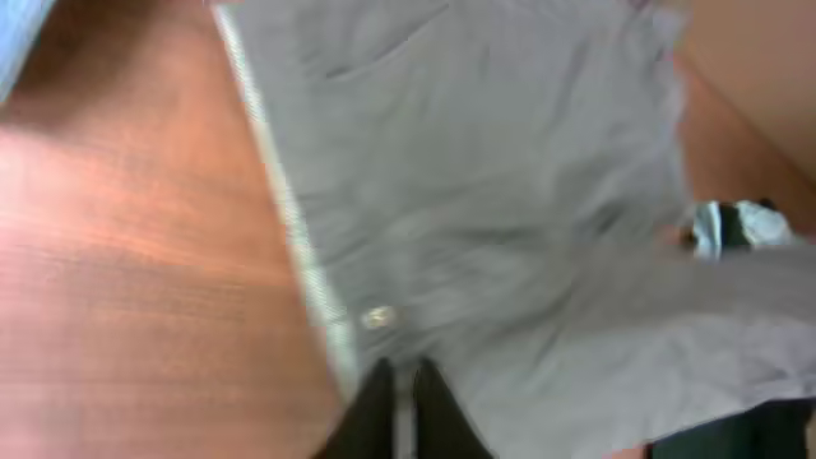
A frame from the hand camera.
Relative to the gripper, the grey cloth seen at x=472, y=153 is on the right.
Only counting the approach direction, the grey cloth seen at x=472, y=153 is forward of the fingertip plane by 27 cm.
